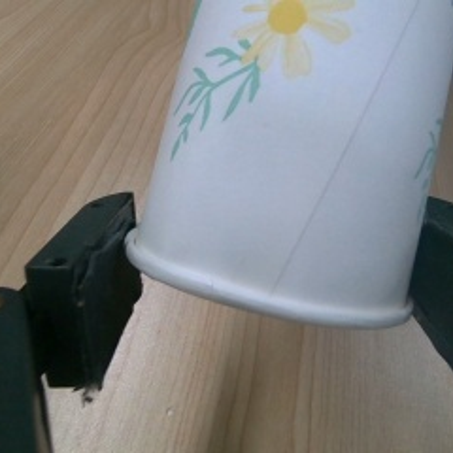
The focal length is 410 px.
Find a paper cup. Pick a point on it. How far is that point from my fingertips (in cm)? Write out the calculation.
Where the fingertips would meet: at (280, 233), depth: about 11.2 cm
Paper cup: at (297, 170), depth: about 6.6 cm
Ahead = object depth - fingertip depth = 6.6 - 11.2 = -4.6 cm
Right of the fingertips: about -0.1 cm
Down from the fingertips: about -1.1 cm
Distance = sqrt(ahead^2 + right^2 + down^2) = sqrt((-4.6)^2 + (-0.1)^2 + (-1.1)^2) = 4.7 cm
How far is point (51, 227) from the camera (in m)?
0.191
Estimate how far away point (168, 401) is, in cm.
14.9
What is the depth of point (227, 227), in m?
0.069
